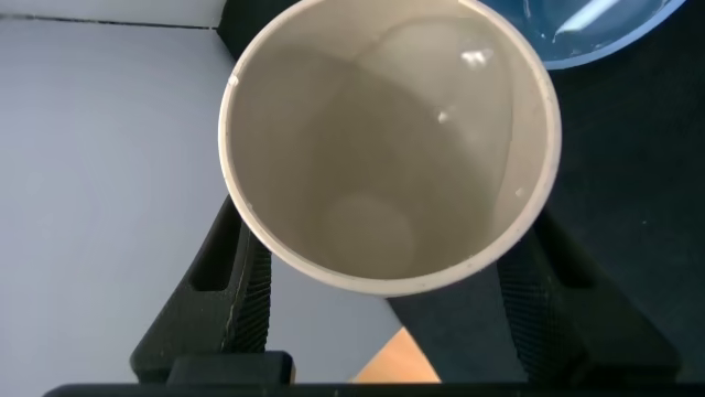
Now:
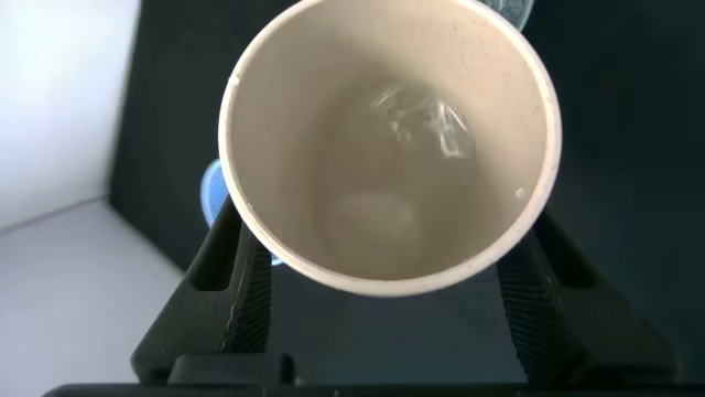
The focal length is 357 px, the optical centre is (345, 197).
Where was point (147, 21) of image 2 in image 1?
out of view
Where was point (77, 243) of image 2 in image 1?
[181, 68]
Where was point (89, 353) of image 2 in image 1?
[171, 192]
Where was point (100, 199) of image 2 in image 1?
[214, 31]
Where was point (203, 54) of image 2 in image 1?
out of view
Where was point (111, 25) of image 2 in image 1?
out of view
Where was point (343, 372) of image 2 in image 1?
[474, 319]
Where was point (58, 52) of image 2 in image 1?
out of view
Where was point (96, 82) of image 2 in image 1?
out of view
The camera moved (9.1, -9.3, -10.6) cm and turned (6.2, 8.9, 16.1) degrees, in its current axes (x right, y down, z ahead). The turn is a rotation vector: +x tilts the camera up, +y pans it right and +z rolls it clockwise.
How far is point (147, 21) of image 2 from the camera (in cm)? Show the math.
In image 1: out of view, so can't triangulate
Depth by eye: about 35.2 cm
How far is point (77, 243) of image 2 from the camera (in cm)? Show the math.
In image 1: (181, 68)
Lens distortion: small
With the camera's turn undone = (181, 68) rotated by (-6.2, -8.9, -16.1) degrees = (87, 161)
Parallax in y = 161 - 243 = -82 px
Pixels from centre = 161 - 197 = -36 px
Depth = (focal length * move down - pixels from centre * move ahead) / parallax = (357 * (-9.3) - (-36) * (-10.6)) / (-82) = (-3320.1 - 381.6) / (-82) = -3701.7 / (-82) = 45.1 cm
